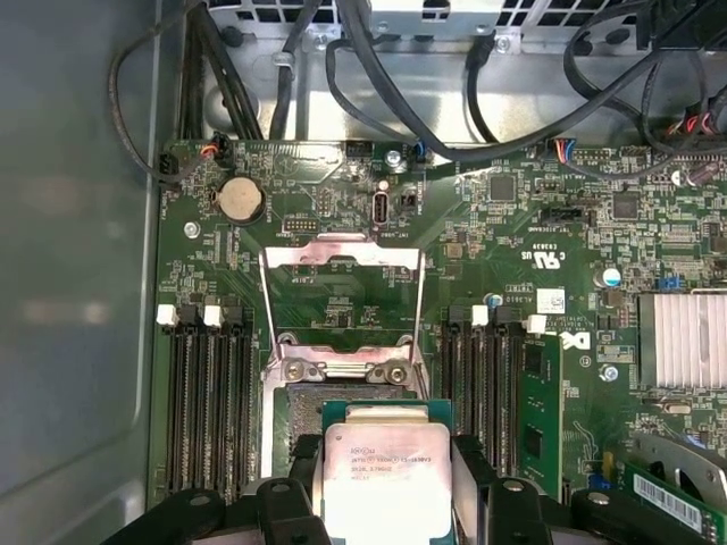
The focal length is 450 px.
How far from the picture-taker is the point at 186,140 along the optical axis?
21.5 centimetres

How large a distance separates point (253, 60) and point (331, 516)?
0.217m

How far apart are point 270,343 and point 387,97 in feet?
0.385

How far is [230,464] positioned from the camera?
0.203 metres

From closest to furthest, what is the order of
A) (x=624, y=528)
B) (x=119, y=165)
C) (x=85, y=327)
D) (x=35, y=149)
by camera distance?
1. (x=624, y=528)
2. (x=35, y=149)
3. (x=85, y=327)
4. (x=119, y=165)

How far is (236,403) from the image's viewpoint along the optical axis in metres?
0.205

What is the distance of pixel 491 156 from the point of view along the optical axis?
204 millimetres

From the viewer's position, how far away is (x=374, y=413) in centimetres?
15.6

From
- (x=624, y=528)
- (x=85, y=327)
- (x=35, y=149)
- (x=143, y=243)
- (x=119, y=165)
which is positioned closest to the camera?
(x=624, y=528)

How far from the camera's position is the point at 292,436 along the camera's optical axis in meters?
0.203

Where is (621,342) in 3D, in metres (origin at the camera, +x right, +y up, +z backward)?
(0.121, -0.030, -0.207)

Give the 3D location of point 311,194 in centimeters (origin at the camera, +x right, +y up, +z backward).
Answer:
(-2.3, 3.9, -21.3)

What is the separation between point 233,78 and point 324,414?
0.171 m

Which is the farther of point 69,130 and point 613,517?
point 69,130

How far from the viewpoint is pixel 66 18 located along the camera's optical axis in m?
0.148

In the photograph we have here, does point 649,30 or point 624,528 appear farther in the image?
point 649,30

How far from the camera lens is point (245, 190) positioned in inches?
8.18

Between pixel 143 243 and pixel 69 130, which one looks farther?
pixel 143 243

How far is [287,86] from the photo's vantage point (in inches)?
9.13

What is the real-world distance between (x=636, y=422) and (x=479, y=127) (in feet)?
0.513

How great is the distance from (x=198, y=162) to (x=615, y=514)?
189mm

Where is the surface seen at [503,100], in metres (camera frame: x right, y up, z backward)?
(0.073, 0.090, -0.228)

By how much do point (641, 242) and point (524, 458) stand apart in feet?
0.373
